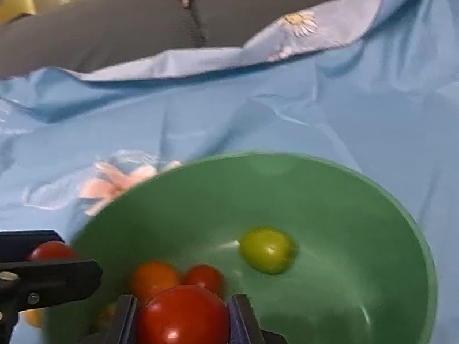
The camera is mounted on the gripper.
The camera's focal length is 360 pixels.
Relative position in the image: is the brighter red tomato at (46, 248) right or left of the green fruit at (267, 250)?
A. left
B. right
A

In this photo, with respect to the green fruit at (267, 250), does the green bowl at (354, 305) appear left or right?
A. left
B. right
B

Which is true of the brighter red tomato at (46, 248) compared with the green fruit at (267, 250): it is farther from the camera, or it is closer to the camera?
A. farther
B. closer
B

Is the green fruit at (267, 250) thinner than 0.025 m in width?
A. No
B. Yes
A

Taking the green bowl at (354, 305) as the starting point, is the brighter red tomato at (46, 248) up or down in the frame?
A. up
B. down
A

in the photo, does the green fruit at (267, 250) have to go down or up to get to the green bowl at (354, 305)?
A. down
B. up
A

